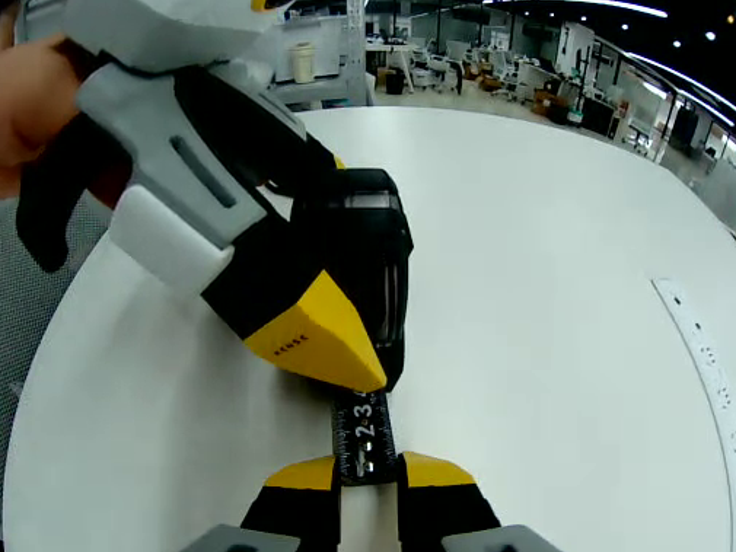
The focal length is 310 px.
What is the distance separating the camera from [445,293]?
0.188 metres

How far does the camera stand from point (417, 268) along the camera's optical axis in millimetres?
204

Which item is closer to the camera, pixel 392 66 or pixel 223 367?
pixel 223 367

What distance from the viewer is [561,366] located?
0.485 feet

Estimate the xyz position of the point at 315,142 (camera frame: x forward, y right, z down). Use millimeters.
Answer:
(154, -28, -72)

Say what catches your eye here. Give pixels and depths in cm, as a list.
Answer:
- case [365,267]: 10.4 cm

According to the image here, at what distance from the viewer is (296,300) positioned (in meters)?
0.077

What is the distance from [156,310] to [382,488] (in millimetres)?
186

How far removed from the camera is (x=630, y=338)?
158mm

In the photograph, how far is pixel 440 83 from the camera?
3.689 metres

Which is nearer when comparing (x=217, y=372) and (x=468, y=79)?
(x=217, y=372)

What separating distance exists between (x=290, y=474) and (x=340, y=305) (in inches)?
2.26

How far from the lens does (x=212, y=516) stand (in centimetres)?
9.5

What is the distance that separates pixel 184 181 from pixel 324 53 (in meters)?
1.160

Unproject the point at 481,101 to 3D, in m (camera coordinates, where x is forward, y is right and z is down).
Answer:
(3.511, 1.502, -2.411)

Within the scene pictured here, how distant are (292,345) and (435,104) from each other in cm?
381.3

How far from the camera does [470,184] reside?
0.292m

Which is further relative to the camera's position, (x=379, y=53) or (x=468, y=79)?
(x=468, y=79)
